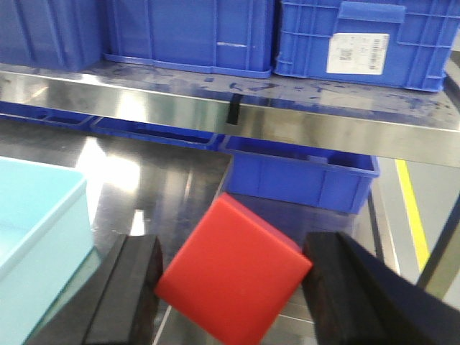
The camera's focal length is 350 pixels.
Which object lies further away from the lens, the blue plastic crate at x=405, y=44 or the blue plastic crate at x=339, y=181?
blue plastic crate at x=339, y=181
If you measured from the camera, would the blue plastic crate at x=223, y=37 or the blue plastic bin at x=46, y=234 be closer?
blue plastic bin
